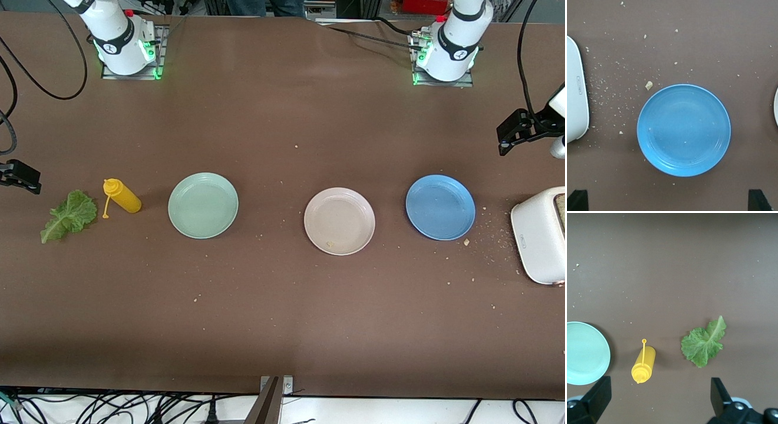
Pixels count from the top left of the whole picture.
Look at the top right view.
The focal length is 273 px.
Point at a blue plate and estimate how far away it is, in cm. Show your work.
Position in the image: (684, 129)
Endpoints: (636, 130), (731, 130)
Size in pixels = 731 − 636 = 95 px
Real size ≈ 20.0 cm
Depth = focal length × real size ÷ size in pixels = 273 × 20.0 ÷ 95 = 57.5 cm
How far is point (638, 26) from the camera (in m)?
0.581
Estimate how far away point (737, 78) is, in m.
0.585
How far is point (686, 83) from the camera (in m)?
0.588
